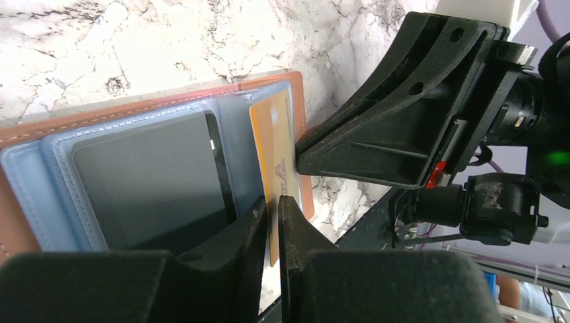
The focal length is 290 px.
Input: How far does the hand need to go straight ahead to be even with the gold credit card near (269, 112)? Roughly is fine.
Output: 4 centimetres
